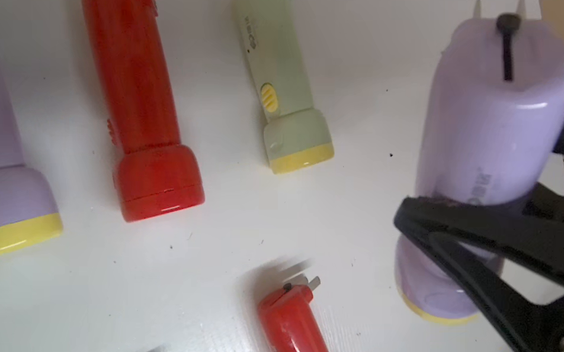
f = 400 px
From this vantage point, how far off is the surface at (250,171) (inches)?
11.1

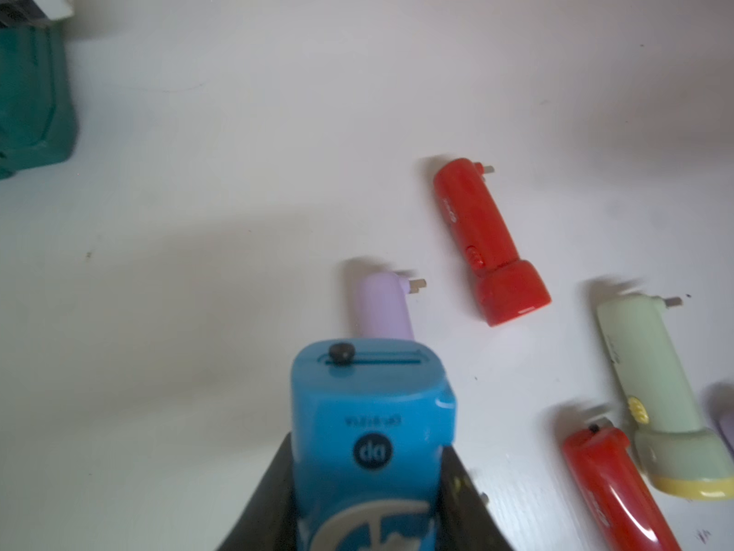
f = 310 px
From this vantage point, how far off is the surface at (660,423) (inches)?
8.1

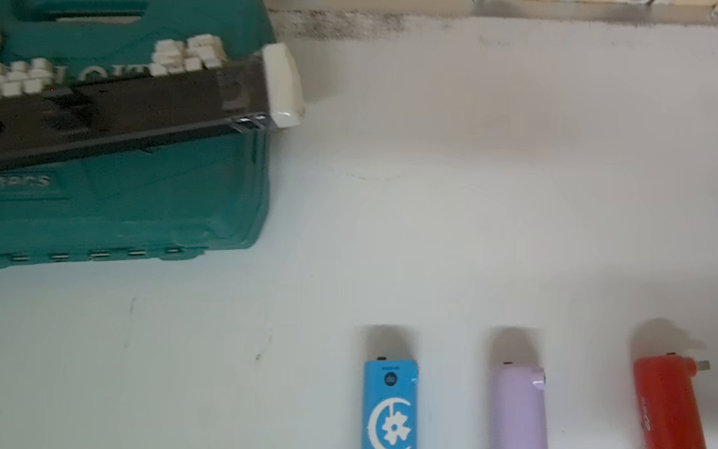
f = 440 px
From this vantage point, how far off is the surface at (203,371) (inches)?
13.2

